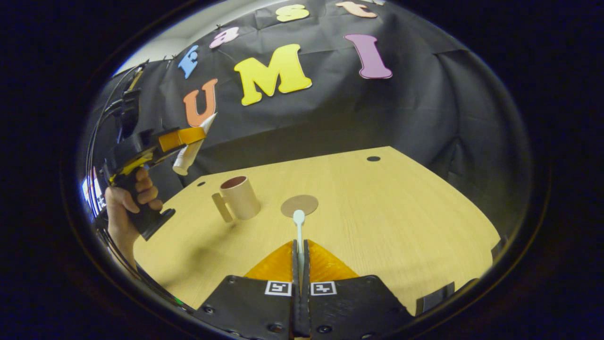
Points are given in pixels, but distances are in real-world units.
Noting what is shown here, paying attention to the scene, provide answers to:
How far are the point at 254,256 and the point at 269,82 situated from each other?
2.419 feet

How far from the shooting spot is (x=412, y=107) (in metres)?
0.482

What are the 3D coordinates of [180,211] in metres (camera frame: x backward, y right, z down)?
(-0.453, -0.503, 0.171)

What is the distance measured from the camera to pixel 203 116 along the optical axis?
0.696m

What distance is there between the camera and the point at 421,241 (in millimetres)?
165

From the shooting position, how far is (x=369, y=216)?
0.266m

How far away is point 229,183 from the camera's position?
1.153ft

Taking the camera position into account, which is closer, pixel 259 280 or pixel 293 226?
pixel 259 280

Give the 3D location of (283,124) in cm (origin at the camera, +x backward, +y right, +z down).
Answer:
(-64.6, -8.9, -25.8)

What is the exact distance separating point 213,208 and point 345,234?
1.370ft

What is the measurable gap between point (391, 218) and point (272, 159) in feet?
2.035

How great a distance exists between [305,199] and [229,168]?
2.019 feet

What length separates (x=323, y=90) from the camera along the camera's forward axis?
540 mm

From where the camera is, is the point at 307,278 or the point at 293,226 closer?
the point at 307,278

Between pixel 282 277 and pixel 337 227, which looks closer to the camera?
pixel 282 277

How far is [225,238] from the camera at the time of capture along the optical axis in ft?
0.927

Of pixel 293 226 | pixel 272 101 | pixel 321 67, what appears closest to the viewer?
pixel 293 226

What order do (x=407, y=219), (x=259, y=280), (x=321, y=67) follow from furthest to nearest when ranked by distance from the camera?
(x=321, y=67) → (x=407, y=219) → (x=259, y=280)

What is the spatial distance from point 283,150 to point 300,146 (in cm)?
8.4

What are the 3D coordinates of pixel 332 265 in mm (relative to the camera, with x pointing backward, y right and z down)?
(-93, 22, 76)

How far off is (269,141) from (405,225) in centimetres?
65.7

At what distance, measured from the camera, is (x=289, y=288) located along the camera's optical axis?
0.198 feet

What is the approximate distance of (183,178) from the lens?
928 millimetres
